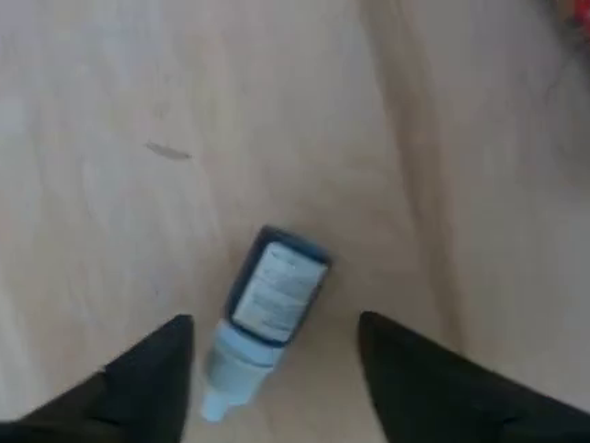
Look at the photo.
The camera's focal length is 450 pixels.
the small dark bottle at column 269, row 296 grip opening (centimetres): 1.6
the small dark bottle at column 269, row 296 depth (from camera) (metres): 0.099
